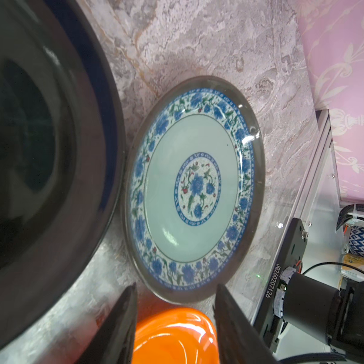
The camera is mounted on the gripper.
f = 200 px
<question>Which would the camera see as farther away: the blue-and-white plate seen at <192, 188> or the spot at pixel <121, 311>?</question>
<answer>The blue-and-white plate seen at <192, 188></answer>
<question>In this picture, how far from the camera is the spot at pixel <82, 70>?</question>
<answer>8 centimeters</answer>
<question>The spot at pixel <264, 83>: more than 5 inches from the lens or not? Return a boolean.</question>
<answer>True</answer>
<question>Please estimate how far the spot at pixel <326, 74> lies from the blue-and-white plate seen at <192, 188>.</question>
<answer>36 centimeters</answer>
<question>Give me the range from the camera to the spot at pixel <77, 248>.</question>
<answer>9 centimeters</answer>
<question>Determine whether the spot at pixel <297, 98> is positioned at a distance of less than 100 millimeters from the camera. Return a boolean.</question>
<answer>False</answer>
